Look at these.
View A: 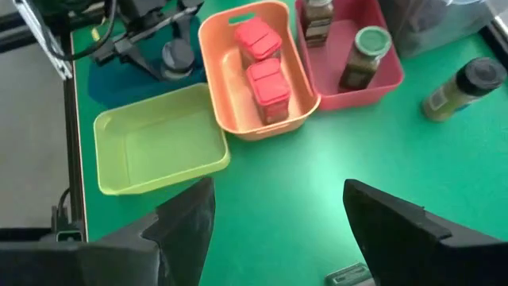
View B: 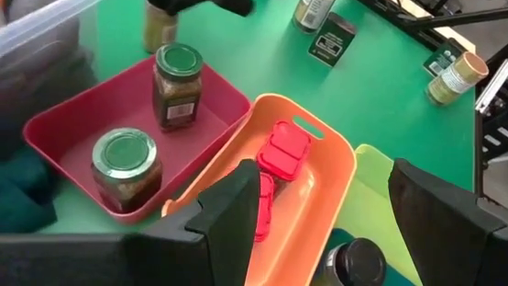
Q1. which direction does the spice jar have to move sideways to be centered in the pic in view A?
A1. Left.

